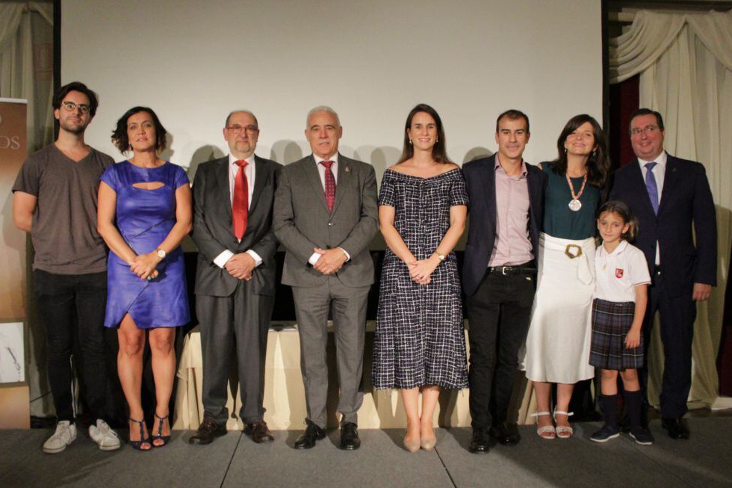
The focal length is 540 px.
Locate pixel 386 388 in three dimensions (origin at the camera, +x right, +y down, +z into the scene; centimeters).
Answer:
(11, 76, 284)

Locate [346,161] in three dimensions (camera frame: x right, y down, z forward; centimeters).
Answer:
(-10, -44, 287)

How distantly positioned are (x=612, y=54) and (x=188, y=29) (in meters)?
2.93

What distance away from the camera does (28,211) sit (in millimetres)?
2797

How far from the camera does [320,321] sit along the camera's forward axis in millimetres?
2772

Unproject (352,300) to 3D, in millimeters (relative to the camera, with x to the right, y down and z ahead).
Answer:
(-66, 284, 2757)

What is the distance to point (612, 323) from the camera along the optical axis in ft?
9.22

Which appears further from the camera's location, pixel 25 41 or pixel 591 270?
pixel 25 41

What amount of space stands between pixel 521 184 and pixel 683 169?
958 mm

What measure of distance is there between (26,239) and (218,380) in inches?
68.4

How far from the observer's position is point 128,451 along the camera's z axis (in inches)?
107

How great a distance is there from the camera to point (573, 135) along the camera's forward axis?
9.36 ft

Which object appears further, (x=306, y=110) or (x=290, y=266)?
(x=306, y=110)

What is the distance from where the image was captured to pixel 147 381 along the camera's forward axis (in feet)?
11.0

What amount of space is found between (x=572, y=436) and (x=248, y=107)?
8.97ft

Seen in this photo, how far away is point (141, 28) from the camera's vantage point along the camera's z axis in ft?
11.3

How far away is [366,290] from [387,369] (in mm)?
411

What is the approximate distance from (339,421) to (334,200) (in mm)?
1264

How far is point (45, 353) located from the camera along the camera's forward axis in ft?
12.0

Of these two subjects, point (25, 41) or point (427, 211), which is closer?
point (427, 211)

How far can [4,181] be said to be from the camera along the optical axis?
325cm
